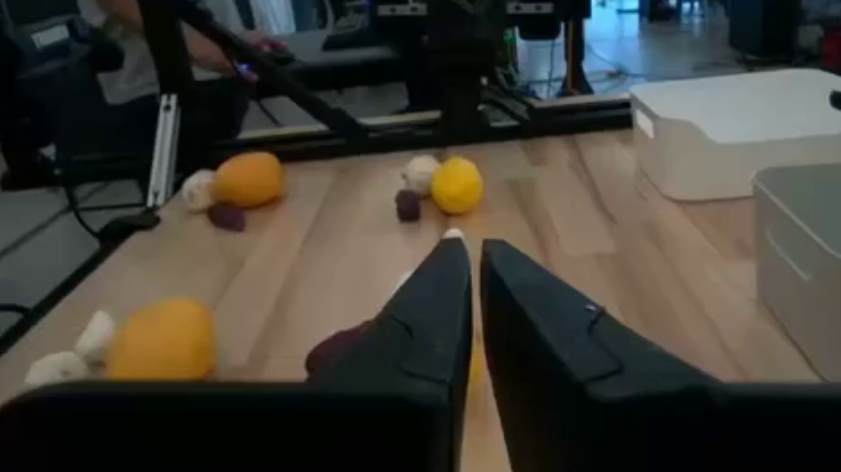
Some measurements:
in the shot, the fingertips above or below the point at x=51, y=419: above
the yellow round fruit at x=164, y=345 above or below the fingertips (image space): below
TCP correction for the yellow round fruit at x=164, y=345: left by 162 millimetres and down by 163 millimetres
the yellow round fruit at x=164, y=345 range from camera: 340 millimetres
